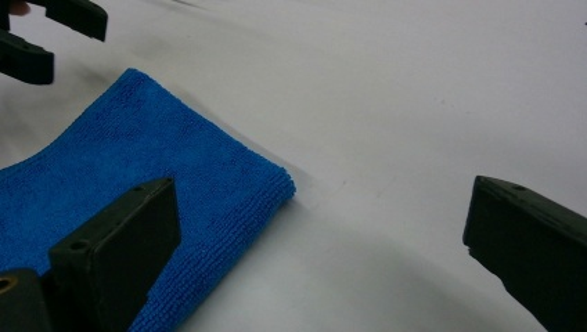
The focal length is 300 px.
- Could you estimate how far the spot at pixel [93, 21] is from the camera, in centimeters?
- 23.6 centimeters from the camera.
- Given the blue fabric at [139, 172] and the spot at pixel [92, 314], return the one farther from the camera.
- The blue fabric at [139, 172] is the farther one.
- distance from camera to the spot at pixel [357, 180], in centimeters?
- 15.8 centimeters from the camera.
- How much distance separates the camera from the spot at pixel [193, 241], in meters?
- Looks like 0.140 meters.
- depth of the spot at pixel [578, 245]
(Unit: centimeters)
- 6.0 centimeters from the camera.
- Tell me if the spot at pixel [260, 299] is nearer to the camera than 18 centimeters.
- yes
